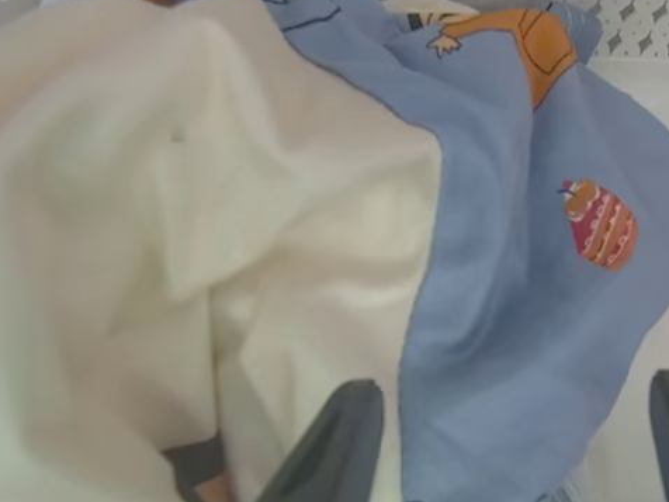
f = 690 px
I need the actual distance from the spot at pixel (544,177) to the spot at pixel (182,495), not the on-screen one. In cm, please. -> 9.0
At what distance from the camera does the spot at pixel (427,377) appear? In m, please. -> 0.127
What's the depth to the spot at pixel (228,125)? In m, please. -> 0.118
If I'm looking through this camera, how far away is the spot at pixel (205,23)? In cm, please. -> 12.2
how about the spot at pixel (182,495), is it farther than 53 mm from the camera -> yes
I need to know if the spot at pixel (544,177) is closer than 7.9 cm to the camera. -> no
